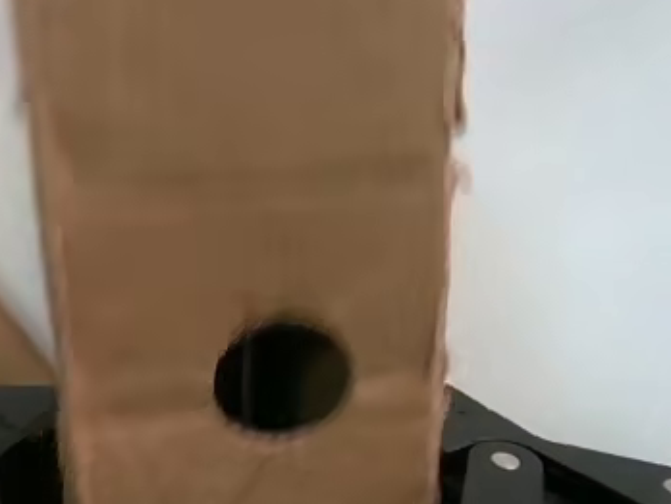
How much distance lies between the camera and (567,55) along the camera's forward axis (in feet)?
1.28

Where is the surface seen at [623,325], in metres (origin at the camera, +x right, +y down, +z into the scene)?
(0.138, 0.038, 0.450)

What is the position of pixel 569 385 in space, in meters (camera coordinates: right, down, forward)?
(0.116, 0.069, 0.459)

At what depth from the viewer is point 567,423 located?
46.8 cm

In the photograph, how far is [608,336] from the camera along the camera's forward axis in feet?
1.48

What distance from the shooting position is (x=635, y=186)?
422 mm

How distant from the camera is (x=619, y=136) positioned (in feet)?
1.35

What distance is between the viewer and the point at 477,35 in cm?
38.0

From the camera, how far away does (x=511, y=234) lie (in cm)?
41.8

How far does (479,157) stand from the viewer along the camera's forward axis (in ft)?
1.31

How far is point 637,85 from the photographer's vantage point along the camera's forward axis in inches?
15.87

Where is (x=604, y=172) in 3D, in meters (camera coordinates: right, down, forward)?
(0.117, -0.034, 0.416)
